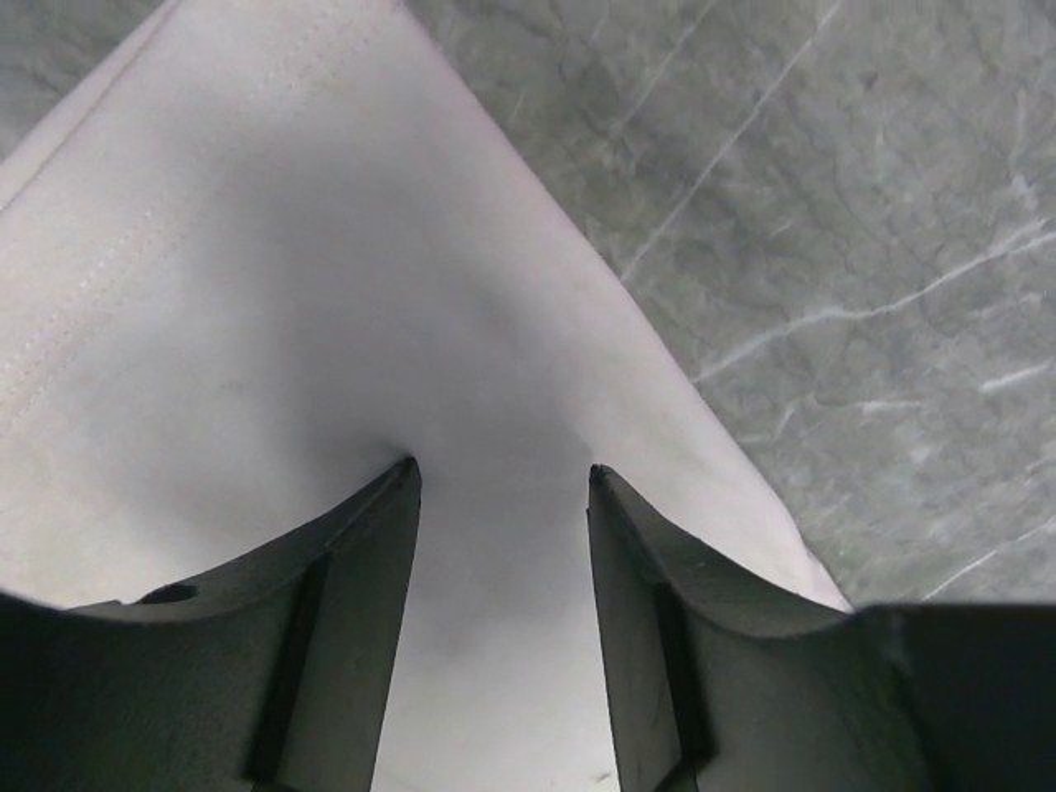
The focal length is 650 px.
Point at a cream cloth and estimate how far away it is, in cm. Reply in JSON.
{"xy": [287, 271], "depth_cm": 12.8}
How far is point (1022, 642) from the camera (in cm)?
3.2
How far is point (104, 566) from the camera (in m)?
0.140
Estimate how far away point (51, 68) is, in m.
0.103
